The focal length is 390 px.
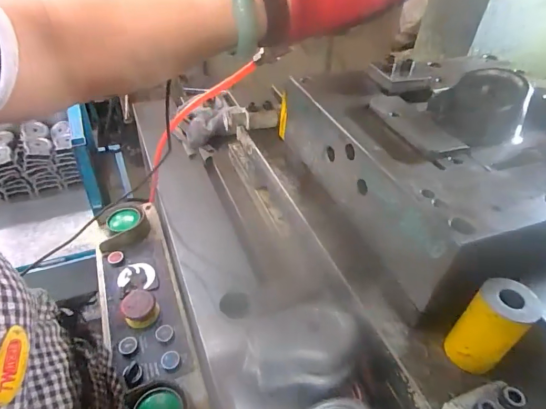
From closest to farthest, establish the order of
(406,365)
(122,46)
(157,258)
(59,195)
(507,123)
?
(122,46)
(406,365)
(507,123)
(157,258)
(59,195)

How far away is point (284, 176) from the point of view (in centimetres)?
64.4

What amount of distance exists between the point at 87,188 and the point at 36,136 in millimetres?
268

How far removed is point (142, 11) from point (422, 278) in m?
0.39

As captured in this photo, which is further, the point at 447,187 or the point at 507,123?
the point at 507,123

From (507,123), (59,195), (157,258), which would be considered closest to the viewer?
(507,123)

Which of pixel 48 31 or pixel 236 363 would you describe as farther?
pixel 236 363

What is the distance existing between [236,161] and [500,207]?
0.56m

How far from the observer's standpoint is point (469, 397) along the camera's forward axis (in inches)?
14.05

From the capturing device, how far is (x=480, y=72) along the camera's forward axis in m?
0.56

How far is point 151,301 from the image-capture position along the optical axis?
66.1 centimetres

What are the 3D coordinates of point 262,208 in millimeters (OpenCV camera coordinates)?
(-21, 9, 753)

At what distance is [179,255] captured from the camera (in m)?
0.69

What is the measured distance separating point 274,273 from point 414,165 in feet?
0.96

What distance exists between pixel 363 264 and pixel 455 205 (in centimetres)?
15.6

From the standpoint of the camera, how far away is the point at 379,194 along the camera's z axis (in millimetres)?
470

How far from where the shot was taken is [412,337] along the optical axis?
1.440 feet

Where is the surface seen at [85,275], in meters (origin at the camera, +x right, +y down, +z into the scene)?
(-0.577, 0.220, 1.153)

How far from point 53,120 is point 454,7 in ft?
4.53

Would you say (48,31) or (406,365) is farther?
(406,365)

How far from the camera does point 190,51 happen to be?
34.2 centimetres

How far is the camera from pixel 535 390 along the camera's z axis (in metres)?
0.41

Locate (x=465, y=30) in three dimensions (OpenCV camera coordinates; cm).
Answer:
(49.3, -44.5, 105.6)
